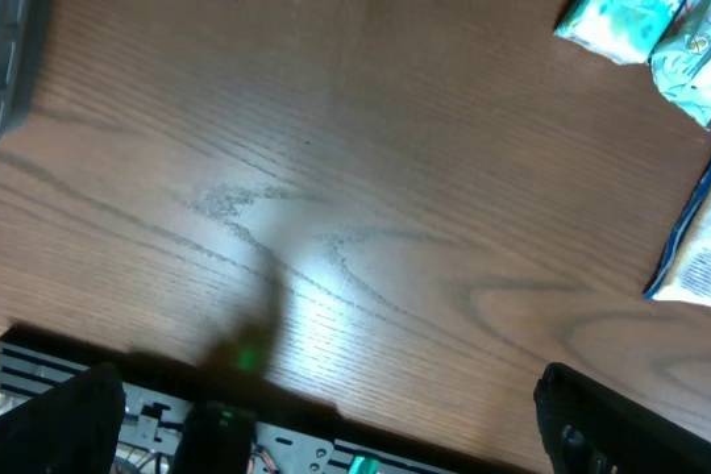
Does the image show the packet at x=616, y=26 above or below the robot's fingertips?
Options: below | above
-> above
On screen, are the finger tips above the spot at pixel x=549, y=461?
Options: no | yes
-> yes
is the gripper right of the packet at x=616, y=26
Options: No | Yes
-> No
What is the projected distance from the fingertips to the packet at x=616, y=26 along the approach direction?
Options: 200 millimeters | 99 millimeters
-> 200 millimeters
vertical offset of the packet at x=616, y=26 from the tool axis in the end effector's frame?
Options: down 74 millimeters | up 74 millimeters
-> up 74 millimeters
